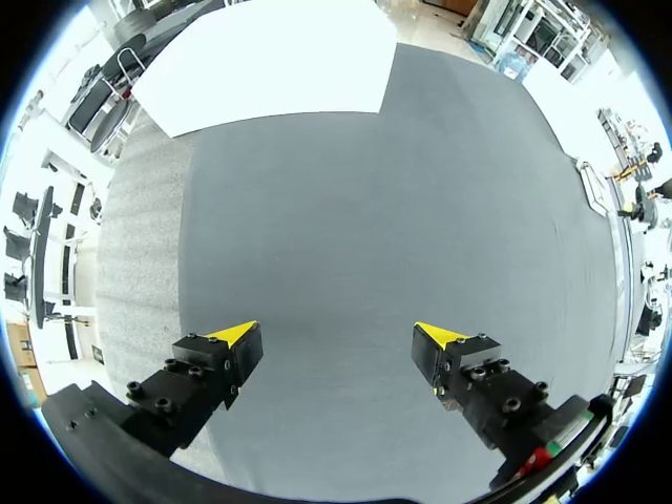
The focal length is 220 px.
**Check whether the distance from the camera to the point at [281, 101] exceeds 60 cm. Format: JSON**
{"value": false}

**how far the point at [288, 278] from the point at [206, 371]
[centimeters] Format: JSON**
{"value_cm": 19.0}

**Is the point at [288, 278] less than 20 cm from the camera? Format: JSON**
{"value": false}

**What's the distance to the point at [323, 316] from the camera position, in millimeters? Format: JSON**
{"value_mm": 245}

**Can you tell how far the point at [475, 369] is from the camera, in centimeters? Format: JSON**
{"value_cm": 6.3}

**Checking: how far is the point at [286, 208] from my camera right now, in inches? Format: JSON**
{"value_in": 10.5}

